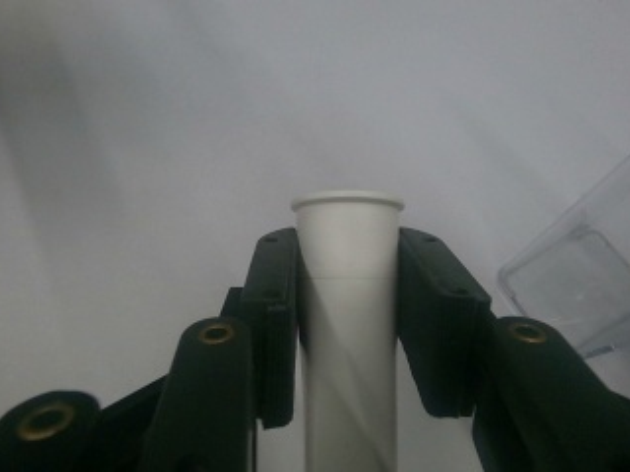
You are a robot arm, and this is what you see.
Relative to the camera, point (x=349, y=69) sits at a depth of 238 millimetres.
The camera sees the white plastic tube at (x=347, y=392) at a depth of 80 millimetres.
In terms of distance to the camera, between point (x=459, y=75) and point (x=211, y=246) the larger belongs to point (x=459, y=75).
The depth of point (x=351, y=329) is 78 millimetres.
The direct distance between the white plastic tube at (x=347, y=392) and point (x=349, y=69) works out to 200 millimetres.
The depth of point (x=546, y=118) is 230 millimetres.
